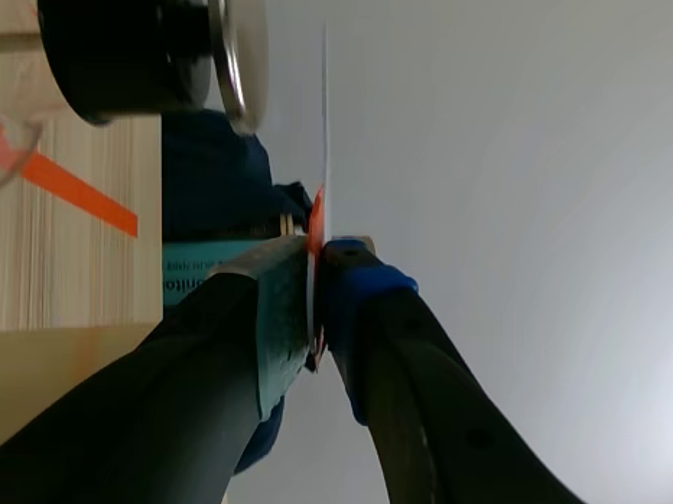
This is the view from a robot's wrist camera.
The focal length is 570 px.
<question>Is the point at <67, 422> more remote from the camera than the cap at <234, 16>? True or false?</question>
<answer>False</answer>
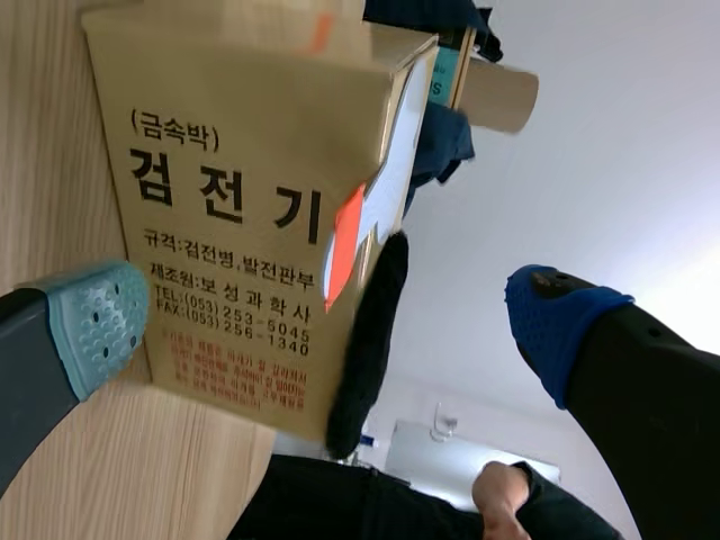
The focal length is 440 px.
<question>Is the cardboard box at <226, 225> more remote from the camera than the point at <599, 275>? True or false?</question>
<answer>False</answer>
